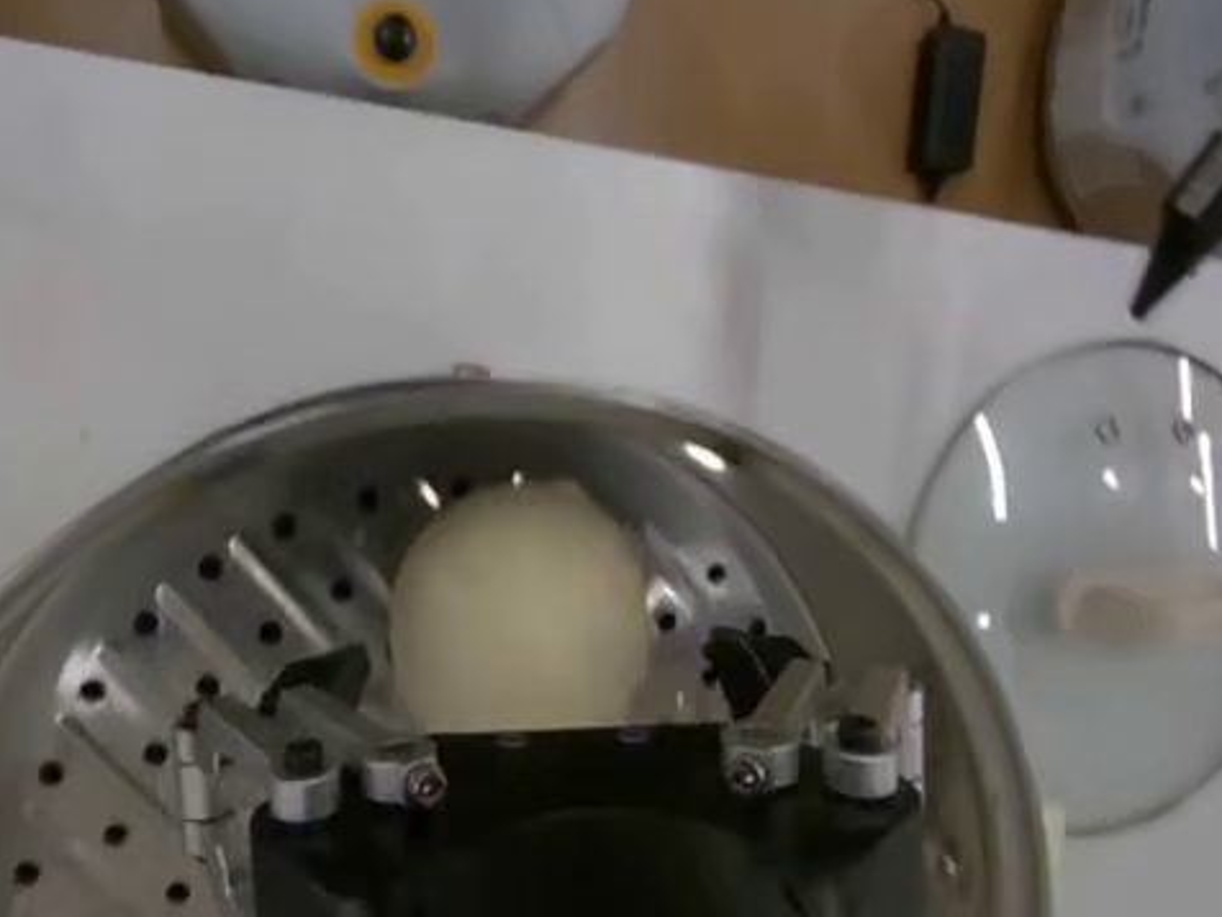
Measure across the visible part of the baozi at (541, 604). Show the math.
Physical size ≈ 6.8 cm
Opposite edges: (392, 611), (646, 600)
Size in pixels = sqrt((646 - 392)^2 + (611 - 600)^2) = 254 px
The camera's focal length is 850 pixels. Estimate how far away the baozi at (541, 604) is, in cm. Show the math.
Distance = focal length * physical size / size in pixels = 850 * 6.8 / 254 = 22.8 cm
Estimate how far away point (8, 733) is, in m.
0.219
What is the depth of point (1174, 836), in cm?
51.1
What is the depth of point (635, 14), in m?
1.136
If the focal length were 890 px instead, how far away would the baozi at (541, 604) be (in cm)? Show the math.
Distance = focal length * physical size / size in pixels = 890 * 6.8 / 254 = 23.8 cm
